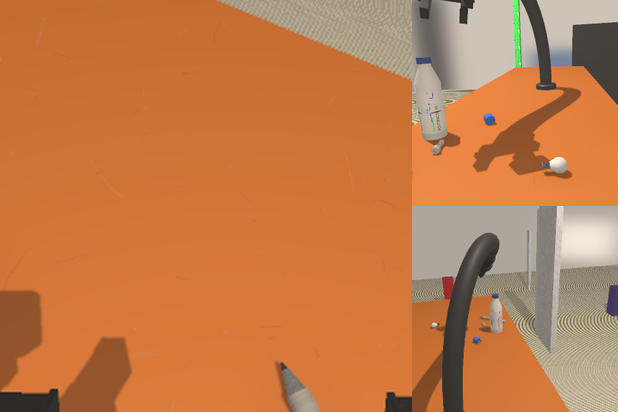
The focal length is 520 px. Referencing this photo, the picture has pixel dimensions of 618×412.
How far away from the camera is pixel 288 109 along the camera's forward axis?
1.616 ft

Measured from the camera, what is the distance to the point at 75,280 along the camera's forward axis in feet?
1.208

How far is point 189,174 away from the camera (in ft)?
1.424

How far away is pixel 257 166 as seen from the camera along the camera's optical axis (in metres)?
0.448

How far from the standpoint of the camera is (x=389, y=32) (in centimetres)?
207.3

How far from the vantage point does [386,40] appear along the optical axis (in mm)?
2039

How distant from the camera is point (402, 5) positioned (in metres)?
2.196

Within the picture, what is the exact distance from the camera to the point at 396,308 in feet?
1.272

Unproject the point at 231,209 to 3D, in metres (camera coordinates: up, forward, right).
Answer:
(-0.002, 0.419, 0.020)

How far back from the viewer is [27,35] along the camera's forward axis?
0.506m
